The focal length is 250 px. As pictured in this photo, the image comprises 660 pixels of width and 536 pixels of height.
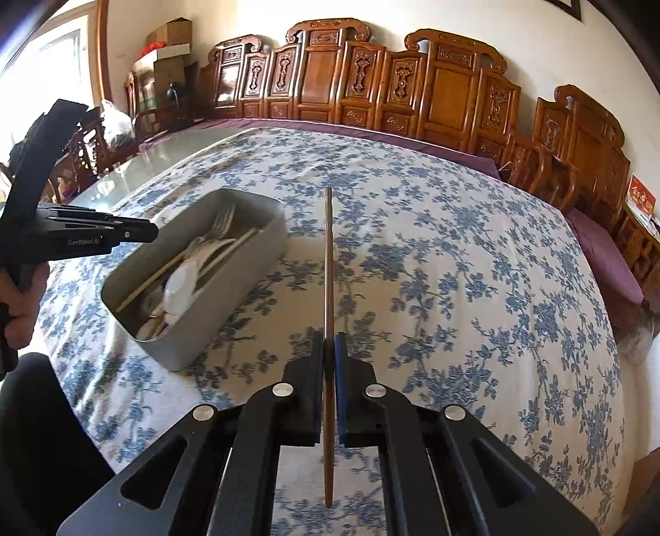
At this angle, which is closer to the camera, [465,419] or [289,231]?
[465,419]

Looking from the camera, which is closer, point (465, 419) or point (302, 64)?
point (465, 419)

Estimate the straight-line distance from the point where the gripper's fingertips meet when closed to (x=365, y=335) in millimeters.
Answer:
101

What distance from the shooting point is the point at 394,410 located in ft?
0.228

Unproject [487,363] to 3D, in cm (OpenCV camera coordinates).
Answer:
(15.3, 8.1, 20.0)

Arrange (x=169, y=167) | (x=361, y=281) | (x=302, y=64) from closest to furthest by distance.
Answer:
1. (x=361, y=281)
2. (x=169, y=167)
3. (x=302, y=64)

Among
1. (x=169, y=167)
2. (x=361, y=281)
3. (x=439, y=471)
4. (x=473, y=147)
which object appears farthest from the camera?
(x=473, y=147)

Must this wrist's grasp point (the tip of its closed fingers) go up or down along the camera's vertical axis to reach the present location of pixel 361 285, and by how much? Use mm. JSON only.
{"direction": "up", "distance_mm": 29}

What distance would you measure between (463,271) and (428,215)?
0.120 metres

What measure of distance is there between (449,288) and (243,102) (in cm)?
172.5

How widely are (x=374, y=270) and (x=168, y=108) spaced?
1.944 m

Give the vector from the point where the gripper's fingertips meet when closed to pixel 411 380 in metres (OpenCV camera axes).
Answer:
(0.069, 0.049, 0.064)

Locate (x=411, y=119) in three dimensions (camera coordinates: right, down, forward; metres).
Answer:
(0.409, -0.784, 1.027)

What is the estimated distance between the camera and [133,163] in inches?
23.42

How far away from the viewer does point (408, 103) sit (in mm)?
990

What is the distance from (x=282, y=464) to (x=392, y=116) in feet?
4.469

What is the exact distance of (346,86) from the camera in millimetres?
1060

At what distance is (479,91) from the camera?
31.48 inches

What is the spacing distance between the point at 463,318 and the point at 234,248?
272 millimetres

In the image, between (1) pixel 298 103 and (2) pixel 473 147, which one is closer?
(2) pixel 473 147

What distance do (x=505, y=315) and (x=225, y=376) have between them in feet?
0.971

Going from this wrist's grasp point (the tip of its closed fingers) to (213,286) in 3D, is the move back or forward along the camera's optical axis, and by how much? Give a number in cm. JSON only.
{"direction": "forward", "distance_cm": 6.4}

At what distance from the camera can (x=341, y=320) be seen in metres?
0.234

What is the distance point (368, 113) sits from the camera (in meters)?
1.095

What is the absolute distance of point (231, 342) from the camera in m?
0.213

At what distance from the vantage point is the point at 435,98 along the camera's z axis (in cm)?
91.9

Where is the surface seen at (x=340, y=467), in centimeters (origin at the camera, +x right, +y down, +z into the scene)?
(0.8, 13.5, 14.5)
